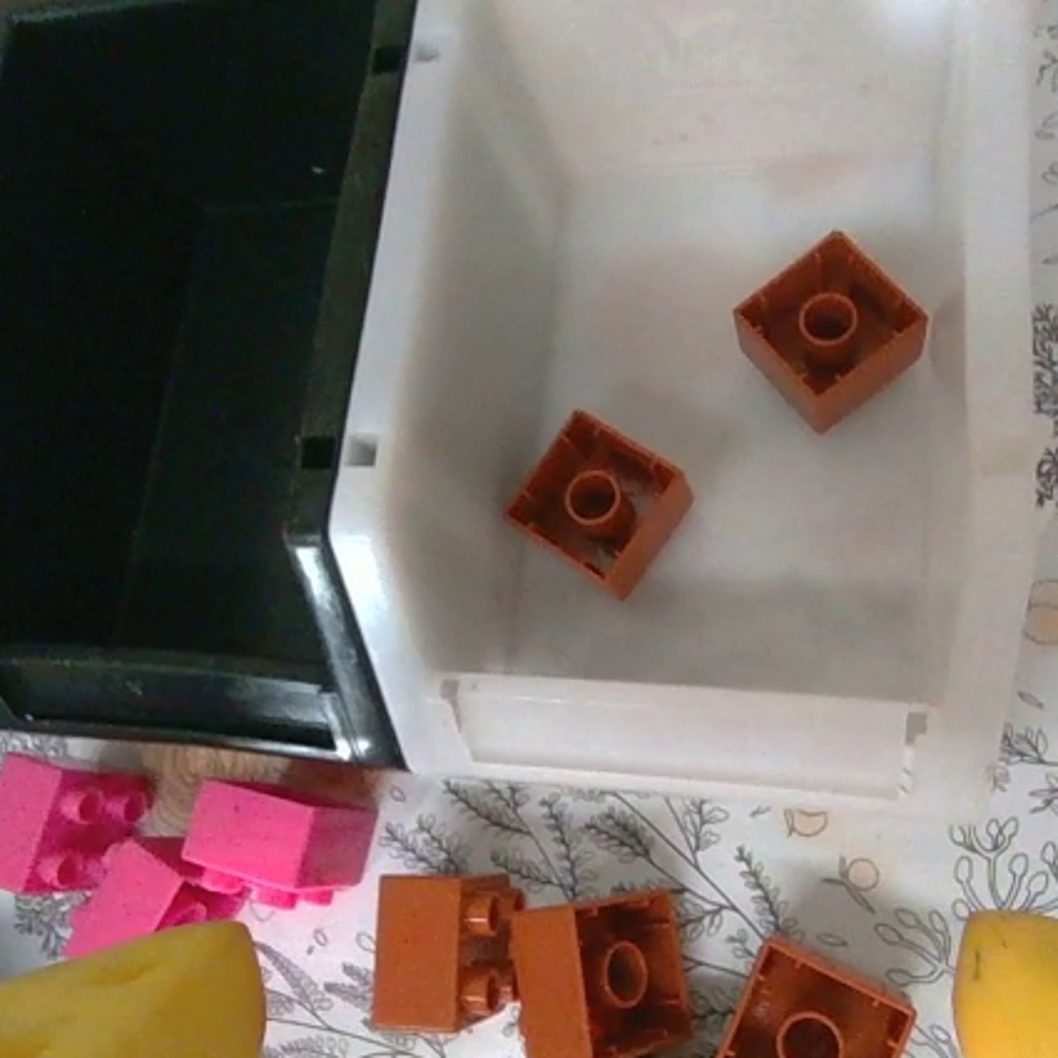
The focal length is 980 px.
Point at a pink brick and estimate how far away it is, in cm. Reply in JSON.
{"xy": [51, 822], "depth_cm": 23.8}
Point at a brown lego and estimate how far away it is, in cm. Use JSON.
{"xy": [830, 329], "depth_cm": 23.0}
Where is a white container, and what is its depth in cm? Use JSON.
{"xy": [616, 163], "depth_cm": 26.9}
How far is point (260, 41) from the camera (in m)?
0.235
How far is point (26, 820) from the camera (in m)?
0.238
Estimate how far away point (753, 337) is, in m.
0.229
